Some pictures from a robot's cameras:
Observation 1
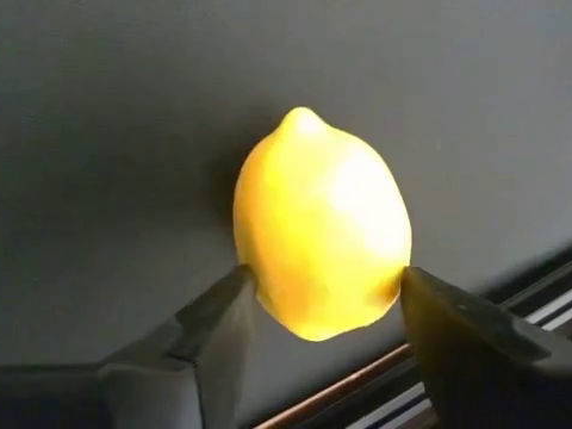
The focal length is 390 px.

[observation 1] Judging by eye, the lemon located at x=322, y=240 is 9.7 cm from the camera.
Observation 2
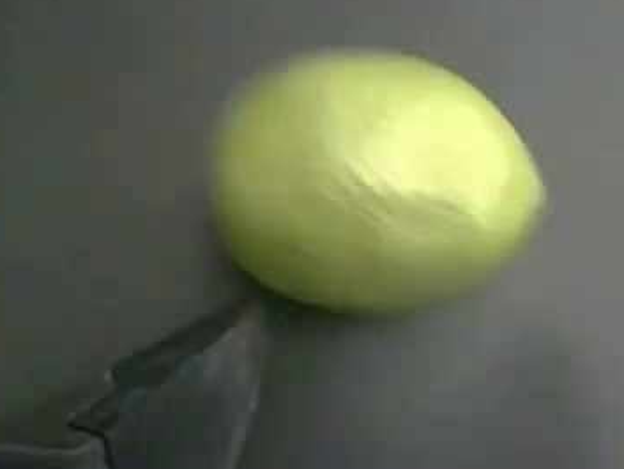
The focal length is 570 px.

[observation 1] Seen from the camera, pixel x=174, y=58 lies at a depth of 10.8 cm.
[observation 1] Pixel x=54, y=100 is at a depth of 10.2 cm.
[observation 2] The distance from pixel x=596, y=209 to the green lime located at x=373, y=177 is 7.4 cm.
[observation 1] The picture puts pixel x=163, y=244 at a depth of 12.6 cm.
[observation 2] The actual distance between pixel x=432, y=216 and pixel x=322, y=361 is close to 4.8 cm.
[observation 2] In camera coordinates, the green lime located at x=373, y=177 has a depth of 9.0 cm.
